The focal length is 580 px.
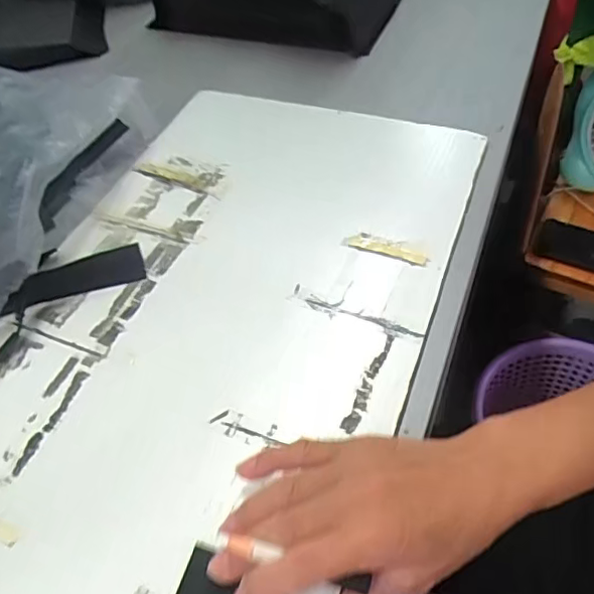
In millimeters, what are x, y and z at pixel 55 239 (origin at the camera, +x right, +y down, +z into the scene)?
(-219, -53, 522)

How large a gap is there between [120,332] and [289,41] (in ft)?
1.409

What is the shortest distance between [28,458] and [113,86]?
340 mm

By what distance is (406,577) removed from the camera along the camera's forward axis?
0.288m

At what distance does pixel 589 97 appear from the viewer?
2.752 feet

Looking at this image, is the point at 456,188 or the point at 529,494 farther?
the point at 456,188

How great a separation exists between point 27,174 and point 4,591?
0.276m

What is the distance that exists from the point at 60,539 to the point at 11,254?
0.200 m

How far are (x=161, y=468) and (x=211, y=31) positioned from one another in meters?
0.567

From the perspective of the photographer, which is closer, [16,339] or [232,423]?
[232,423]

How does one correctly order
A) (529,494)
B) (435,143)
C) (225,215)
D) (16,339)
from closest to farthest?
(529,494), (16,339), (225,215), (435,143)

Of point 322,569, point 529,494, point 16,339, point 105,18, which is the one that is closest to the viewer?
point 322,569

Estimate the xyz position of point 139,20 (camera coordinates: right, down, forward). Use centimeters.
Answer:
(-21.0, -36.9, 76.7)

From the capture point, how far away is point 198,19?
0.709 metres

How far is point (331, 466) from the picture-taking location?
31.6cm

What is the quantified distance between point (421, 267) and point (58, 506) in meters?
0.302

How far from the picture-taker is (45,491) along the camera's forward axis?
1.170 ft

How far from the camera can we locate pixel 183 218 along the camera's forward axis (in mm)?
506

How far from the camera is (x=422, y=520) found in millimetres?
291

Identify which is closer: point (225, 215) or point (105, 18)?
point (225, 215)

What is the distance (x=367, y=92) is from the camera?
2.743 feet

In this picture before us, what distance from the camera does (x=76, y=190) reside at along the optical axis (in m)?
0.550

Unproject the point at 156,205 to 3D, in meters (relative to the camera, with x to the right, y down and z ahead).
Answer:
(-0.127, -0.082, 0.520)
